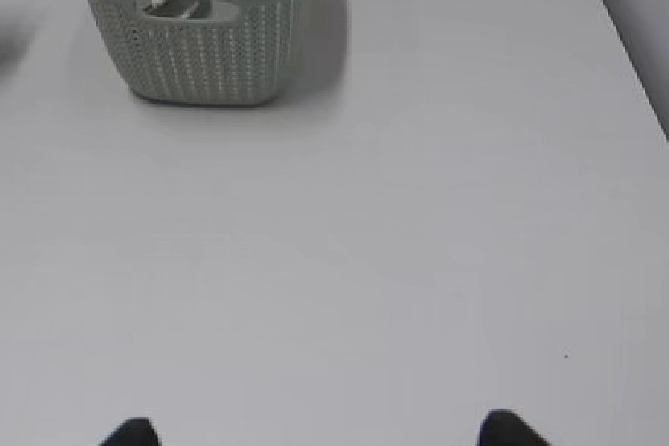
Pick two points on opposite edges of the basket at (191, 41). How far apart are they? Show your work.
Real span ≈ 12.6 cm
Opposite edges: (104, 42), (297, 42)
Span in the image = 297 - 104 = 193 px
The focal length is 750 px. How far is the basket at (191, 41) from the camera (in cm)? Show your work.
Depth = focal length × real span / span in the image = 750 × 12.6 / 193 = 49.0 cm
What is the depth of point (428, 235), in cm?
45.3
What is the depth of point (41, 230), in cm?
45.1
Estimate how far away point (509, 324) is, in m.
0.413
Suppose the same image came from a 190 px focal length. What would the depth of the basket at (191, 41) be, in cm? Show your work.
Depth = focal length × real span / span in the image = 190 × 12.6 / 193 = 12.4 cm
